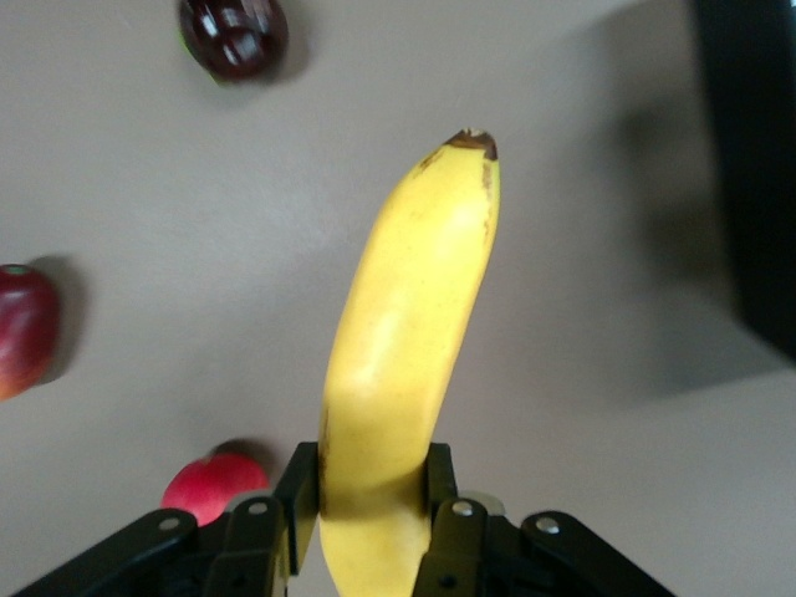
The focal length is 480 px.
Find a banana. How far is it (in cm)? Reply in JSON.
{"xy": [427, 251], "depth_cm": 12.4}
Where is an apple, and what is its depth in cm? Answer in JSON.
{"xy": [29, 295], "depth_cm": 33.3}
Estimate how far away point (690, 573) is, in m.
0.376
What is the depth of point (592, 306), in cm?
32.9
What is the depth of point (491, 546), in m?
0.108
